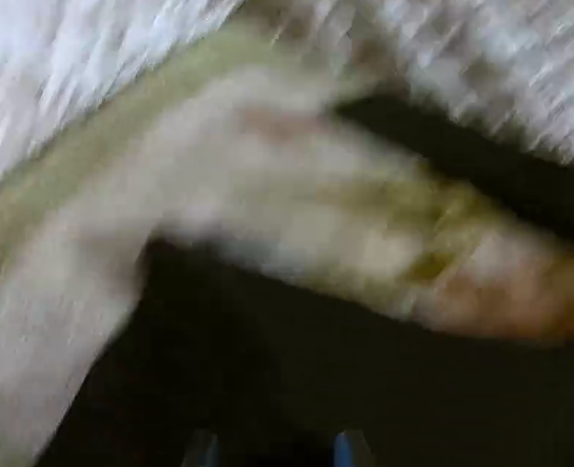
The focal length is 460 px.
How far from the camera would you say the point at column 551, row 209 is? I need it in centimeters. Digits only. 29.0
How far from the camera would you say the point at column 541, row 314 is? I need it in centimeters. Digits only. 22.0
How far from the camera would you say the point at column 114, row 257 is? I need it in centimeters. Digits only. 17.8
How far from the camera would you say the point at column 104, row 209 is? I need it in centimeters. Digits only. 19.8
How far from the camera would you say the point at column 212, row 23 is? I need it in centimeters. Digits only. 40.3
